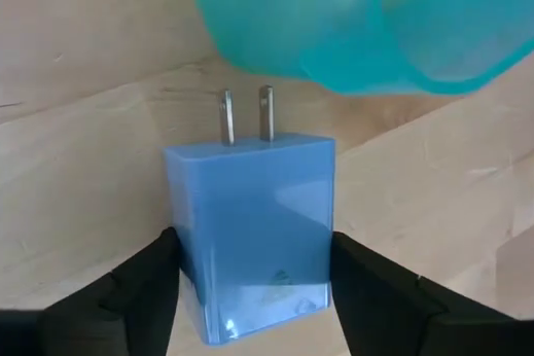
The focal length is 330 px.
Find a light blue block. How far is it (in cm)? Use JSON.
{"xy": [252, 188], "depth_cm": 8.6}
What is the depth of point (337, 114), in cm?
12.1
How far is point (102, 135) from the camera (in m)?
0.094
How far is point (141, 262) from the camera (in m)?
0.080
